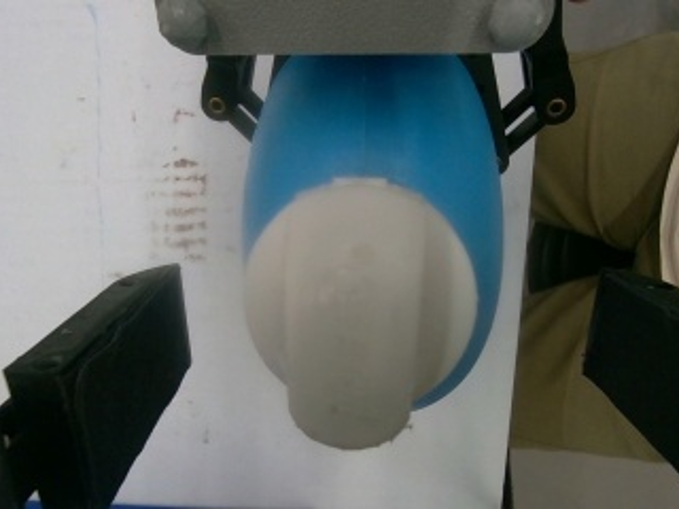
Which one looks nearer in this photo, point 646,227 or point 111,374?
point 111,374

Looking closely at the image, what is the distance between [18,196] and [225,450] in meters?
0.238

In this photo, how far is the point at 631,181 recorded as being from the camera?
1.299 feet

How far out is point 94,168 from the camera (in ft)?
1.061

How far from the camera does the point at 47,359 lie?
0.063m

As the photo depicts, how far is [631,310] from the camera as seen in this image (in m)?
0.087

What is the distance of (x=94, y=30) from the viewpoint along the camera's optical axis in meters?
0.314

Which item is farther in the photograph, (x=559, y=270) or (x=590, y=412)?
(x=559, y=270)

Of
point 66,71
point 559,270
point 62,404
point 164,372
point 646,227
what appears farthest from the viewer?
point 559,270

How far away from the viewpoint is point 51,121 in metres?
0.321

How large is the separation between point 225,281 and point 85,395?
0.268m

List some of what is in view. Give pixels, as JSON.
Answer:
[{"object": "cap", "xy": [357, 308]}]

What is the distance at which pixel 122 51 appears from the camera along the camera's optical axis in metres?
0.314

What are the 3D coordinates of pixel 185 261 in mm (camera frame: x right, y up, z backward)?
(-109, -5, -327)

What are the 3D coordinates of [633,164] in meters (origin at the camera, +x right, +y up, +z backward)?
(0.250, 0.077, -0.390)

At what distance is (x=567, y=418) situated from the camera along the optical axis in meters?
0.423

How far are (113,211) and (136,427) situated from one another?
28.4 centimetres

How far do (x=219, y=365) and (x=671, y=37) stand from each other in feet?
1.540
